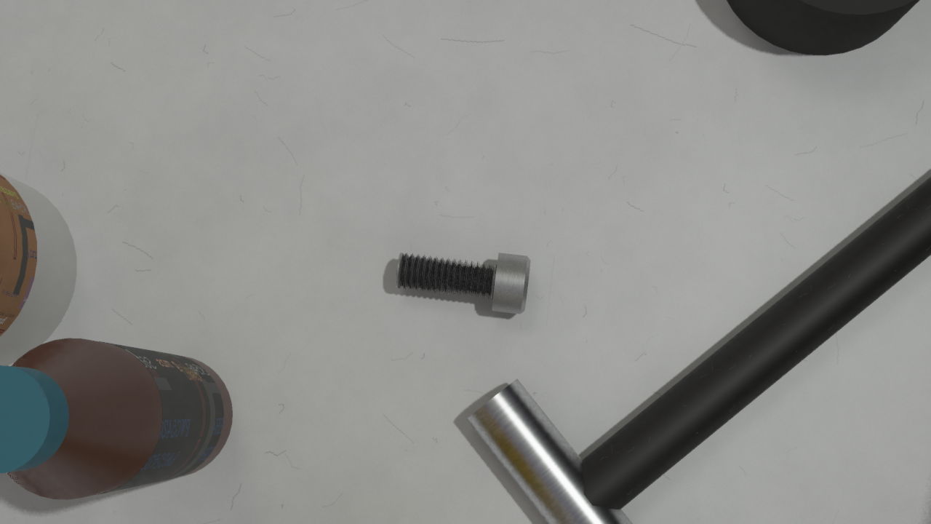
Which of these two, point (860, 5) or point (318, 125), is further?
point (318, 125)

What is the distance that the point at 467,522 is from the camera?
17.13 inches

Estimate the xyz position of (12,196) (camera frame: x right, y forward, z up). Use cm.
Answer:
(-18.0, 40.9, 2.6)

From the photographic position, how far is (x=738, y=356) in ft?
1.372

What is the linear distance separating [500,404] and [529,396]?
0.61 inches

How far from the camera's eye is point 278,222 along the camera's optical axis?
1.496ft

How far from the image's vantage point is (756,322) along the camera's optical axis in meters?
0.426

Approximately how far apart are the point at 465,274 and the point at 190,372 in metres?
0.117

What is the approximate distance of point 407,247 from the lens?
45.3 centimetres

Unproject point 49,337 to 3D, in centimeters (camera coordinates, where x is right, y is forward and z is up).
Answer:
(-18.2, 45.1, -3.3)

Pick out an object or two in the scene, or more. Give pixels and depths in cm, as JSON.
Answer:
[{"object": "bolt", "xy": [470, 279], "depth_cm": 43.1}]

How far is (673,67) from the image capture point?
46.1 centimetres

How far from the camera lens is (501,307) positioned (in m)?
0.430

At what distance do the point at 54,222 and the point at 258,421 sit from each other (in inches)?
4.82

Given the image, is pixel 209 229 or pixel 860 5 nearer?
pixel 860 5

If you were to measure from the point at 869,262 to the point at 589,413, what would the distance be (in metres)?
0.130

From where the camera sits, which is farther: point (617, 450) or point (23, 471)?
point (617, 450)

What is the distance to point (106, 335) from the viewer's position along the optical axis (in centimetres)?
45.1
